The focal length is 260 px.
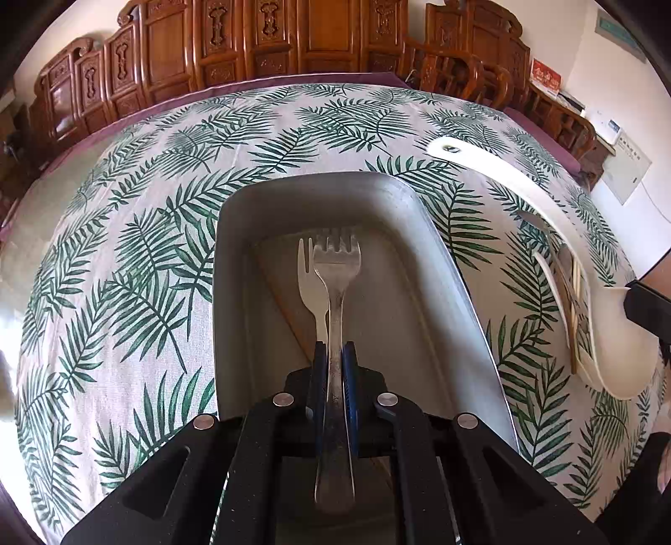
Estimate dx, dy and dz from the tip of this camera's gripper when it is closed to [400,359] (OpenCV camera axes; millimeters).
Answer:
(41, 11, 22)

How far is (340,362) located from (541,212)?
0.353ft

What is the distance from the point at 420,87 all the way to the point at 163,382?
111.9cm

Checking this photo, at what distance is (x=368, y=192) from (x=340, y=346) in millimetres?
107

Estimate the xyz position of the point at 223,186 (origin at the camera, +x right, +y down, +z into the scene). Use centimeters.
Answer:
(-11.2, -9.9, 22.8)

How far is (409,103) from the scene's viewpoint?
1.259 feet

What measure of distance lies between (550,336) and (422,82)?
100.0 cm

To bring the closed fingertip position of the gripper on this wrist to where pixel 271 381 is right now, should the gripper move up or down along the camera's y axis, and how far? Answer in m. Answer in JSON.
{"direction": "down", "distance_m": 0.022}

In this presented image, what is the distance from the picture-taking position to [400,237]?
0.594 ft

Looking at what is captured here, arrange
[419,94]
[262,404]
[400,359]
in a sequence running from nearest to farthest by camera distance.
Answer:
1. [262,404]
2. [400,359]
3. [419,94]

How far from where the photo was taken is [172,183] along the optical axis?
0.23 meters

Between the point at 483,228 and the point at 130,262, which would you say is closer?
the point at 130,262

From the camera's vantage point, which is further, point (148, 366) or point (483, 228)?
point (483, 228)

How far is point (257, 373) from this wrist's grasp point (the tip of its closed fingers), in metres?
0.05

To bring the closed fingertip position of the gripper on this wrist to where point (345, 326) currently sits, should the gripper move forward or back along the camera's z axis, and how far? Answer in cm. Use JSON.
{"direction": "forward", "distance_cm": 3.1}

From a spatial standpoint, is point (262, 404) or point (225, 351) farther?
point (225, 351)

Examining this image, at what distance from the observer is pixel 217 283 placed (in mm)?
115

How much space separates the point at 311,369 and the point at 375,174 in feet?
0.42

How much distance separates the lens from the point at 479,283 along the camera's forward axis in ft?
0.62

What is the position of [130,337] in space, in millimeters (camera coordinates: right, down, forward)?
(-154, 39, 146)

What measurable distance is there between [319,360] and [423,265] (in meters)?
0.09

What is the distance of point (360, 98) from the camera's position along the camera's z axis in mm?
373

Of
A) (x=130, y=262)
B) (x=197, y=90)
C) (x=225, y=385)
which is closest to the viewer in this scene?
(x=225, y=385)

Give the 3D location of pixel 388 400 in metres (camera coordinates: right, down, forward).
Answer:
(0.018, 0.039, 0.079)

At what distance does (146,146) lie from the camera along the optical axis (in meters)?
0.29

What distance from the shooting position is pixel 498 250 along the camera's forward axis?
8.18 inches

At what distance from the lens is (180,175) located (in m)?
0.24
